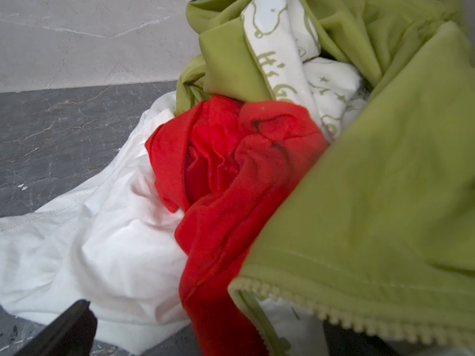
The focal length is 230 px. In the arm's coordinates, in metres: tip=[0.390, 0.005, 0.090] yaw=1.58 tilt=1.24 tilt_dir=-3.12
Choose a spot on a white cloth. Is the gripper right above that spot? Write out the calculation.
White cloth: pixel (95, 249)
Going straight down, the gripper lands at: (210, 339)
Gap right in the picture: about -0.081 m
Gap up in the picture: about 0.054 m
Picture right, in the arm's axes = (cos(yaw), sin(yaw)) = (cos(1.58), sin(1.58)) = (-0.009, 1.000)
Picture up, in the arm's axes = (-sin(yaw), cos(yaw)) = (-1.000, -0.009)
Move = gap right * picture right + gap up * picture up = -0.081 * (-0.009, 1.000) + 0.054 * (-1.000, -0.009) = (-0.053, -0.081) m
Goal = tip + move = (0.390, 0.005) + (-0.053, -0.081) = (0.337, -0.076) m
Distance to move = sqrt((-0.053)^2 + (-0.081)^2) = 0.097 m
Lined up (within 0.02 m)? 0.097 >= 0.02, so no
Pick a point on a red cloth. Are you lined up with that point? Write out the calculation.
Red cloth: pixel (233, 156)
Going straight down, the gripper lands at: (210, 339)
Gap right in the picture: about 0.019 m
Gap up in the picture: about 0.085 m
Picture right, in the arm's axes = (cos(yaw), sin(yaw)) = (cos(1.58), sin(1.58)) = (-0.009, 1.000)
Picture up, in the arm's axes = (-sin(yaw), cos(yaw)) = (-1.000, -0.009)
Move = gap right * picture right + gap up * picture up = 0.019 * (-0.009, 1.000) + 0.085 * (-1.000, -0.009) = (-0.085, 0.018) m
Goal = tip + move = (0.390, 0.005) + (-0.085, 0.018) = (0.305, 0.023) m
Distance to move = sqrt((-0.085)^2 + 0.018^2) = 0.087 m
Lined up (within 0.02 m)? 0.087 >= 0.02, so no
